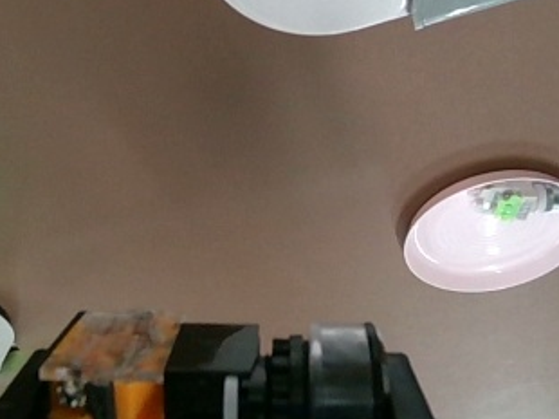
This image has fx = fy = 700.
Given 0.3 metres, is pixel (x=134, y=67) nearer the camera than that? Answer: no
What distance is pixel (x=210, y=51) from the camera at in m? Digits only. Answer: 0.521
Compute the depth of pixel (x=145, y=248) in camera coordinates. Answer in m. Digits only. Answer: 0.706
